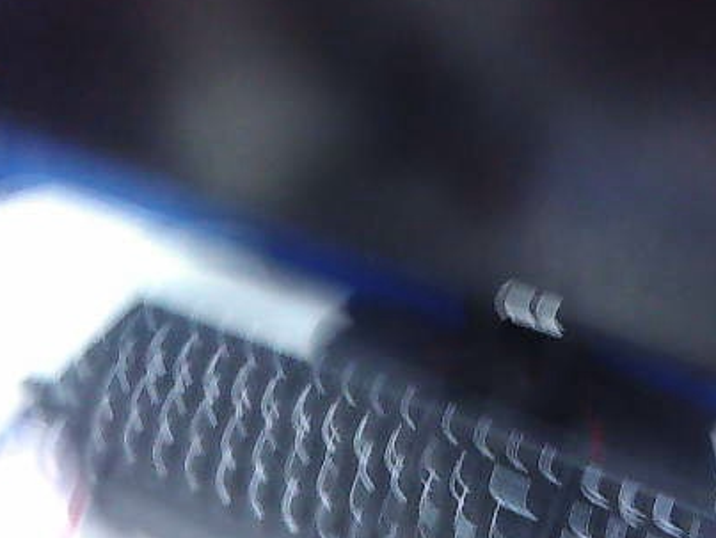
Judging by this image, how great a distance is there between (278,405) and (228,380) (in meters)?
0.035

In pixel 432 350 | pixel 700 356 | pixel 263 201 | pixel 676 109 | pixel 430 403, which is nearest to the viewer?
pixel 676 109

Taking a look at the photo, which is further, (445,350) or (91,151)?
(445,350)

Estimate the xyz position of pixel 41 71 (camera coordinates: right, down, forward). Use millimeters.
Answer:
(-154, -97, 413)

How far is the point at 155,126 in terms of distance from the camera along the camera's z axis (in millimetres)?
402

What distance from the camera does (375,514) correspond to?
409 millimetres

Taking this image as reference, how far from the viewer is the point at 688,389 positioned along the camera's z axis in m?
0.522

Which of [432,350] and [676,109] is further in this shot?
[432,350]

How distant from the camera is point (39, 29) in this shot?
1.307 ft

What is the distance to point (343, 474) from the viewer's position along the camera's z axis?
427 mm

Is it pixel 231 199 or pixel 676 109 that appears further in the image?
pixel 231 199

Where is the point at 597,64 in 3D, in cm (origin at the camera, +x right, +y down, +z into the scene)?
(8.9, -7.6, 29.6)

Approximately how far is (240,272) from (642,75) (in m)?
0.385

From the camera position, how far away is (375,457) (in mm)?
435

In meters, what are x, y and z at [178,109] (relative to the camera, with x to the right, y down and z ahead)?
(-0.084, -0.075, 0.390)

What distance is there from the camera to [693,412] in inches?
20.34

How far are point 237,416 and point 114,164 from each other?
150mm

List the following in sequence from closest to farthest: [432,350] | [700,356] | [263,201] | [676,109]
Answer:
[676,109]
[700,356]
[263,201]
[432,350]

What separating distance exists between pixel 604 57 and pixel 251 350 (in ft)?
0.923

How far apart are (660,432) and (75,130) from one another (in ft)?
1.248

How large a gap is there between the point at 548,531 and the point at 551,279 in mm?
138

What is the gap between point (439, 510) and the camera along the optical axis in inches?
16.18

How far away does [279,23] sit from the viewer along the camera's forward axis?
34.3cm
